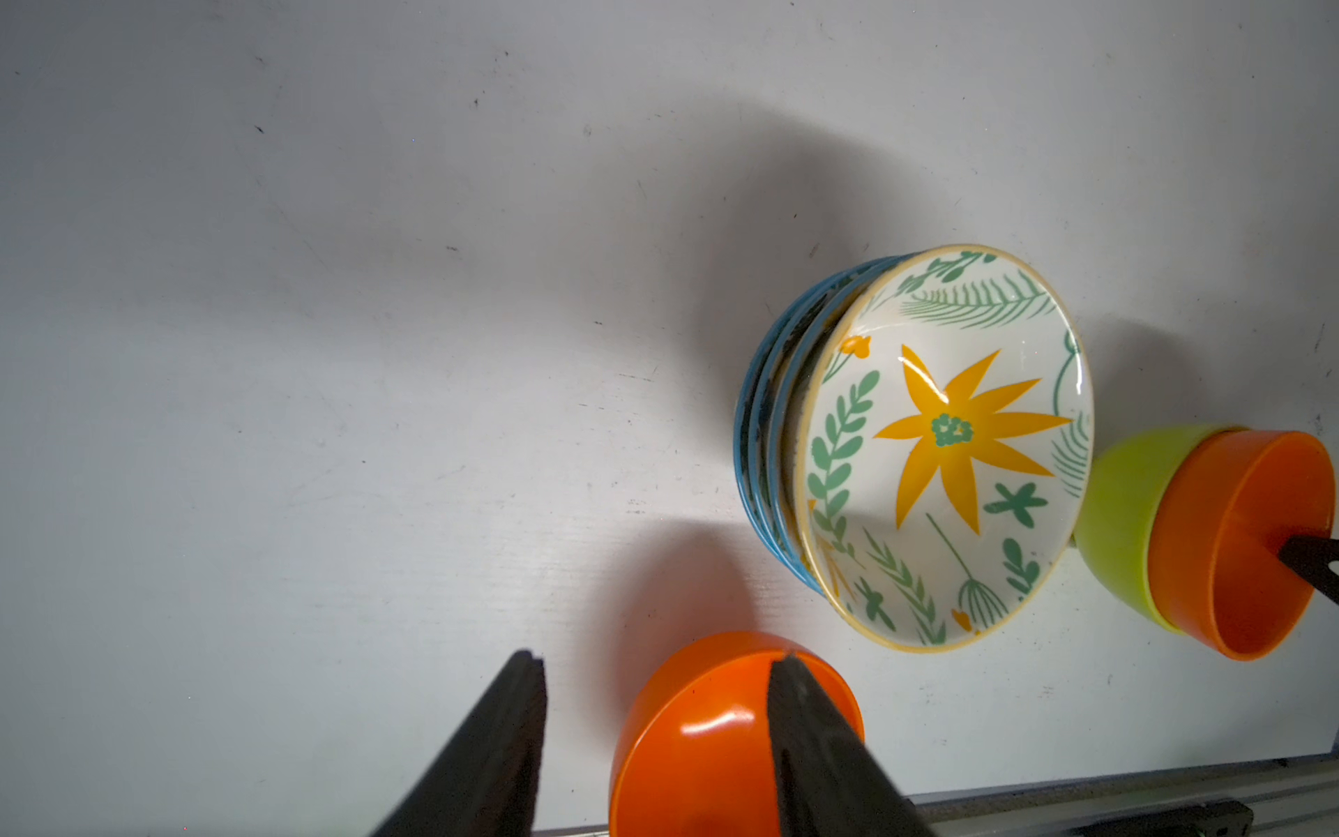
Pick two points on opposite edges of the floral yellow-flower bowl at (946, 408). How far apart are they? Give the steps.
Actual span ≈ 12.0 cm
Edges: (934, 650), (949, 247)
Span in the image = √((949 - 934)² + (650 - 247)²) = 403 px
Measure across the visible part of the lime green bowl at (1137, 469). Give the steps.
Actual span ≈ 9.3 cm
Edges: (1121, 601), (1169, 428)
Span in the image = √((1169 - 1121)² + (601 - 428)²) = 180 px
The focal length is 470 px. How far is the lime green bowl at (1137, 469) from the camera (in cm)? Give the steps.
Distance from the camera = focal length · actual span / span in the image = 470 · 9.3 / 180 = 24.3 cm
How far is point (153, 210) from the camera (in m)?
0.158
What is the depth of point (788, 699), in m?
0.083
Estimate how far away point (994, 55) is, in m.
0.244
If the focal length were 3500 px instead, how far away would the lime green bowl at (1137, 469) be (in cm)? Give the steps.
Distance from the camera = focal length · actual span / span in the image = 3500 · 9.3 / 180 = 180.8 cm
